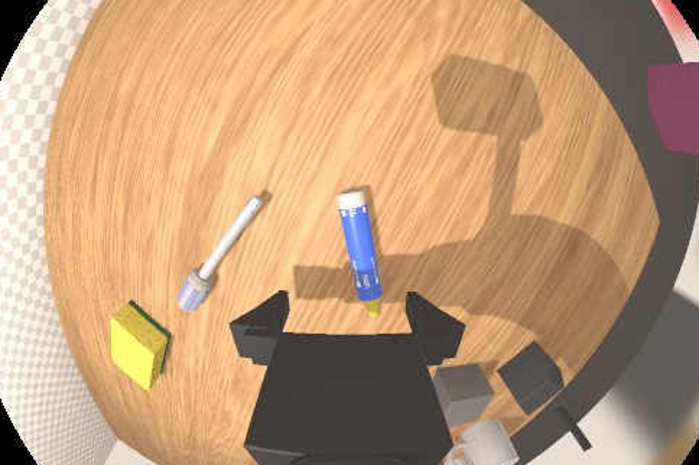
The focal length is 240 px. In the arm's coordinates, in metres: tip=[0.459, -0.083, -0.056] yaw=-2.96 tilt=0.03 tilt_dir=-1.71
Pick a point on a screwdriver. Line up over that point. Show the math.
Screwdriver: pixel (201, 277)
Spot straight below the gripper: (347, 287)
Offset right in the picture ≈ -0.114 m
Offset up in the picture ≈ 0.011 m
Picture right, in the arm's axes = (cos(yaw), sin(yaw)) = (cos(-2.96), sin(-2.96)) = (-0.984, -0.181)
Picture up, in the arm's axes = (-sin(yaw), cos(yaw)) = (0.181, -0.984)
Move = offset right × picture right + offset up × picture up = -0.114 × (-0.984, -0.181) + 0.011 × (0.181, -0.984) = (0.114, 0.010) m
Target = tip + move = (0.459, -0.083) + (0.114, 0.010) = (0.573, -0.073) m
Distance to move = √(0.114² + 0.010²) = 0.114 m
Lined up before the move (within 0.02 m)? 0.114 ≥ 0.02, so no
